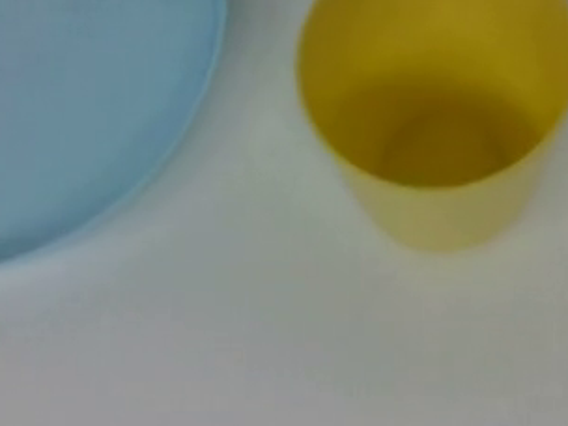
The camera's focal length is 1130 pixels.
Q: how far away is the cup located at column 438, row 81 from the camera in this shot
Use cm.
A: Approx. 38.3 centimeters
Q: Depth reading at the point at column 156, row 410? Use cm.
A: Approx. 38.2 centimeters
Q: Measure the straight-line distance from the point at column 156, row 410 to the cup located at column 438, row 81. Use cm.
A: Approx. 14.6 centimeters
Q: Say the depth of the point at column 286, row 324. Use cm.
A: Approx. 38.4 centimeters
Q: the point at column 372, row 109 or the point at column 322, row 38 nearer to camera
A: The point at column 322, row 38
Q: What's the range from the camera to the point at column 481, row 393? Use cm.
A: Approx. 36.6 centimeters
Q: How far from the camera would you say the point at column 423, row 393 is? Use cm.
A: Approx. 36.9 centimeters
